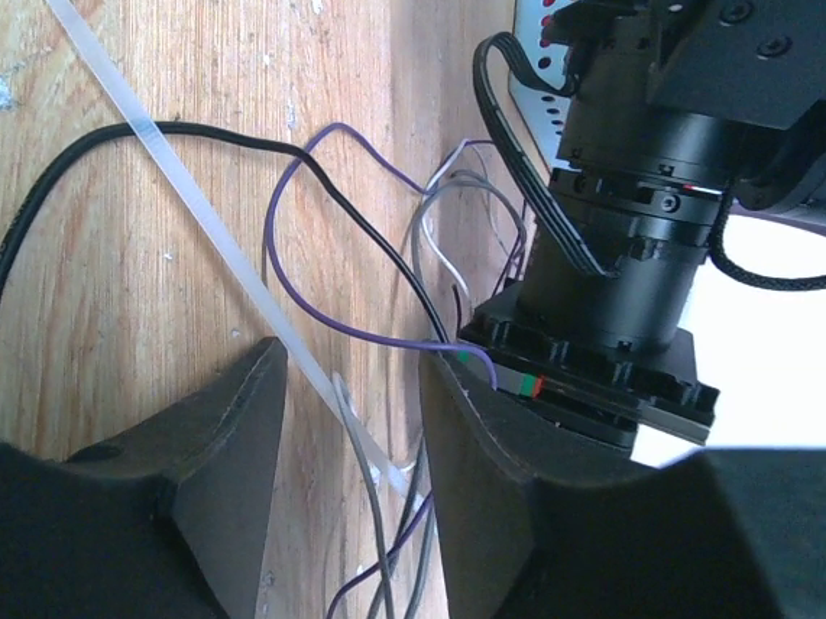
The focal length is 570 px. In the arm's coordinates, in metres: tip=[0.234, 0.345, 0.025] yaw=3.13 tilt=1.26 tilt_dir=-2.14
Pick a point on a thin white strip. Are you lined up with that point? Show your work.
Thin white strip: pixel (80, 33)
Where the gripper would land, going straight down: (283, 350)
Error right in the picture ≈ -0.067 m
Error up in the picture ≈ 0.062 m
Picture right, in the arm's axes = (cos(yaw), sin(yaw)) = (cos(3.13), sin(3.13)) = (-1.000, 0.012)
Picture up, in the arm's axes = (-sin(yaw), cos(yaw)) = (-0.012, -1.000)
Move = error right · picture right + error up · picture up = -0.067 · (-1.000, 0.012) + 0.062 · (-0.012, -1.000) = (0.066, -0.063) m
Target = tip + move = (0.234, 0.345) + (0.066, -0.063) = (0.300, 0.282) m
Length of the move = √(0.066² + (-0.063)²) = 0.091 m
Lined up (within 0.02 m)? 0.091 ≥ 0.02, so no
